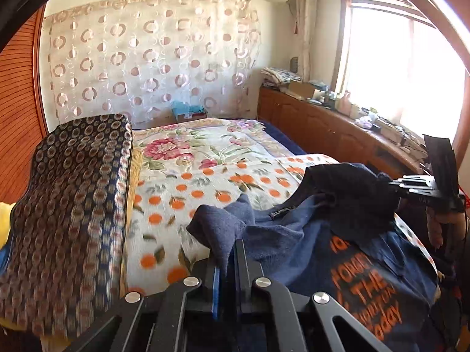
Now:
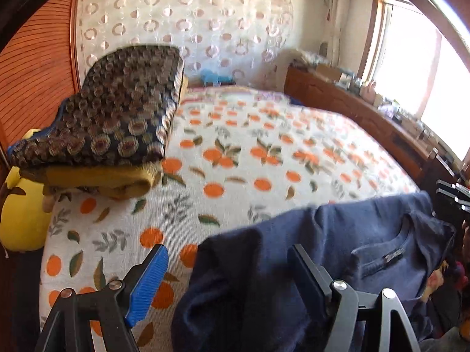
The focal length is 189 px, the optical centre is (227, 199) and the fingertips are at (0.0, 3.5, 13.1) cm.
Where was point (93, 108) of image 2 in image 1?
[40, 232]
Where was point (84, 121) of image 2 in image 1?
[34, 254]
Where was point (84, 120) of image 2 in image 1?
[34, 252]
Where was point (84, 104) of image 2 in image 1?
[30, 226]
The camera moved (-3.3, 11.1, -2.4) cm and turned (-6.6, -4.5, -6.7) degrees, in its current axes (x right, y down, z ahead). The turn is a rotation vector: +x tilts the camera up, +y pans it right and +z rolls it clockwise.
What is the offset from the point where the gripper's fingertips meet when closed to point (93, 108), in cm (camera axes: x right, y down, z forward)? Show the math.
Same point in image 1: (40, 232)
Lens distortion: too large to triangulate
Depth by eye: about 17.5 cm
Right of the camera: about -17.1 cm
Down from the camera: about -11.6 cm
From the fingertips = (right, down, depth) - fingertips = (-17.1, -11.6, 17.5) - (0.0, 3.5, 13.1) = (-17.1, -15.1, 4.4) cm
Between the fingers? no
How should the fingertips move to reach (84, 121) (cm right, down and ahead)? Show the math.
Same point in image 1: (34, 254)
Lens distortion: too large to triangulate
Depth by eye: about 16.2 cm
Right of the camera: about -17.0 cm
Down from the camera: about -9.3 cm
From the fingertips = (right, down, depth) - fingertips = (-17.0, -9.3, 16.2) - (0.0, 3.5, 13.1) = (-17.0, -12.8, 3.1) cm
Between the fingers? no
